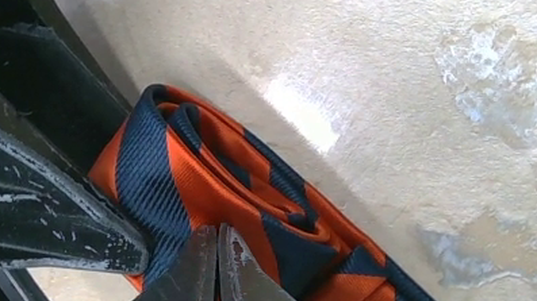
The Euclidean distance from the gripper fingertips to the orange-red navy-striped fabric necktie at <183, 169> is 2 cm.
